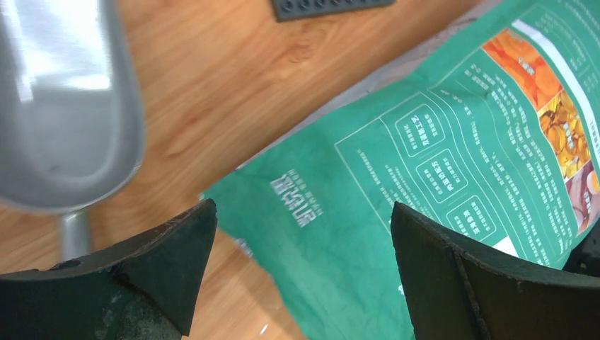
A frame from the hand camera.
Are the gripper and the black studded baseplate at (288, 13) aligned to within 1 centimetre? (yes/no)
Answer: no
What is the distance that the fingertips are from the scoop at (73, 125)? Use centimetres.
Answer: Distance is 15.0 centimetres.
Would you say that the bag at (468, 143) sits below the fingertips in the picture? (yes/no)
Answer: No.
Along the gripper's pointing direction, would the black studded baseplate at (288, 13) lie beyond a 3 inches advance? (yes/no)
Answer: yes
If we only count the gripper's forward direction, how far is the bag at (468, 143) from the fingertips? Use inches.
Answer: About 2.6 inches.
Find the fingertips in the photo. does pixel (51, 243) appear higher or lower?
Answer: Pixel (51, 243) is lower in the photo.
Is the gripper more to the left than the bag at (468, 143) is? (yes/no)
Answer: yes
